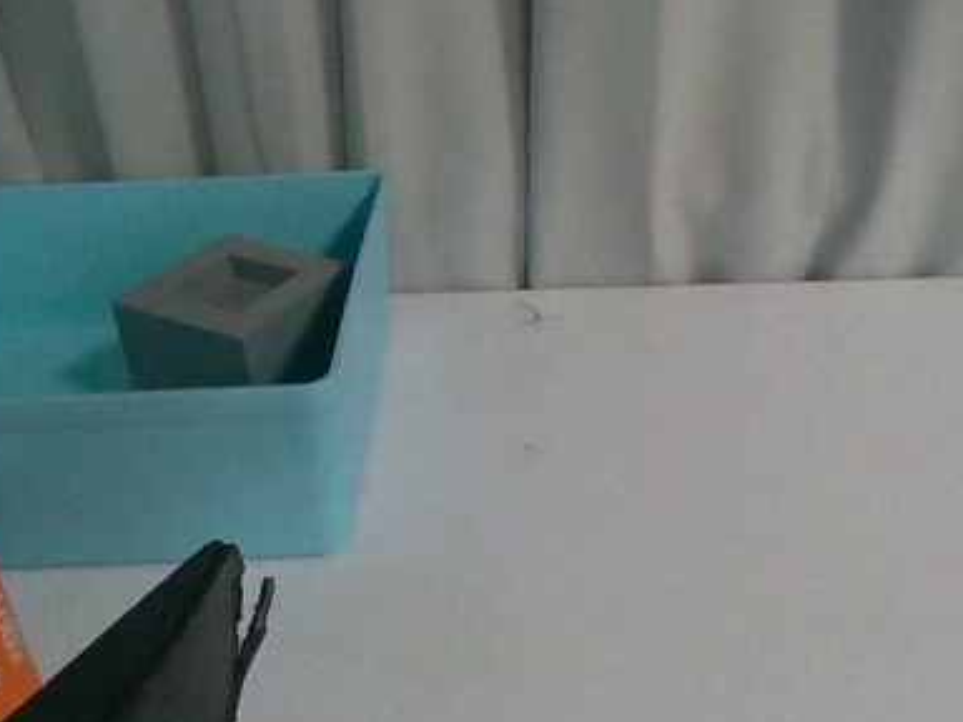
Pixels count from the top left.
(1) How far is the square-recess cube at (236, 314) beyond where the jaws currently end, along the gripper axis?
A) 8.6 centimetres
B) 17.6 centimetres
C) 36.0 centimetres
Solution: C)
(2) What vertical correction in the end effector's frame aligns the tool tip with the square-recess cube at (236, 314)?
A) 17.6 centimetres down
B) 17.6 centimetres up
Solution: A)
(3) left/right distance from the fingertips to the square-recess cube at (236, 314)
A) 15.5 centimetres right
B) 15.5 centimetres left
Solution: B)
